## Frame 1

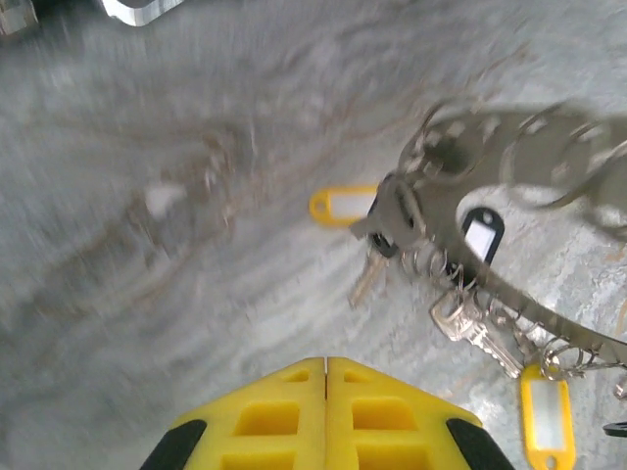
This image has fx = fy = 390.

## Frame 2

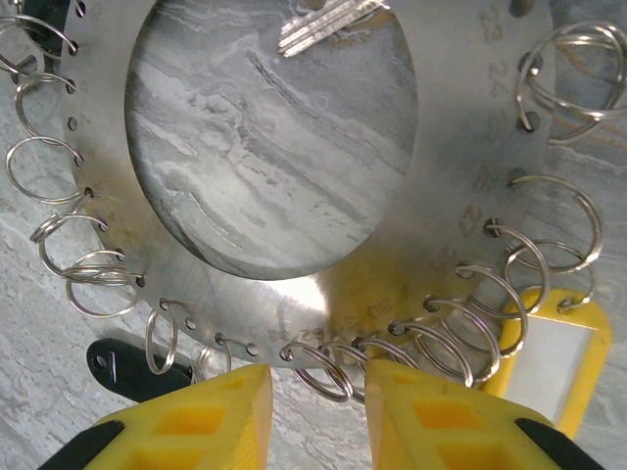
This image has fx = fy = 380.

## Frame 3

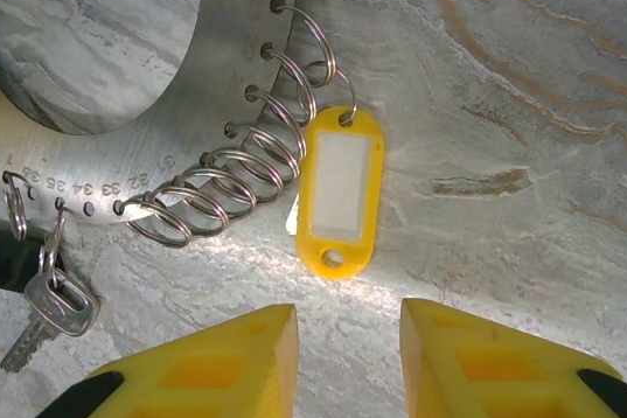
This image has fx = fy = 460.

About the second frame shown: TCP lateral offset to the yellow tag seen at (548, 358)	56mm to the right
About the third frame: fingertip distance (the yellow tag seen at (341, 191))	41mm
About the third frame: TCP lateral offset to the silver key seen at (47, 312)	102mm to the left
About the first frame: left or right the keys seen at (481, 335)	right
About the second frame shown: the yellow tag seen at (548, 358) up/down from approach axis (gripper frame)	6mm up
